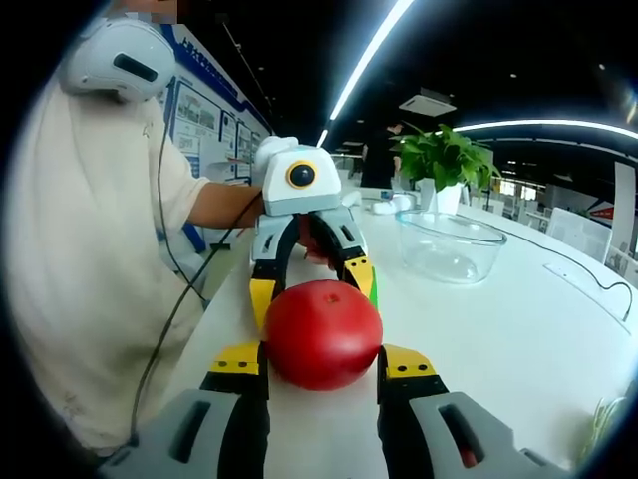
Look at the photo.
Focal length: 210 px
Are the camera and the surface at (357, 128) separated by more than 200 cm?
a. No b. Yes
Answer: b. Yes
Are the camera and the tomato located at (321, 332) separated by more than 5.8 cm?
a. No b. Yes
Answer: b. Yes
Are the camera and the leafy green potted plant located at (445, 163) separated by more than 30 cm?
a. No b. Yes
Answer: b. Yes
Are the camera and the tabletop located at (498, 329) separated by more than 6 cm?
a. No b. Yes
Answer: b. Yes
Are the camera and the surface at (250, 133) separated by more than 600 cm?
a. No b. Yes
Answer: a. No
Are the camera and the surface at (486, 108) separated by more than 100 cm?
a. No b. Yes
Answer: b. Yes
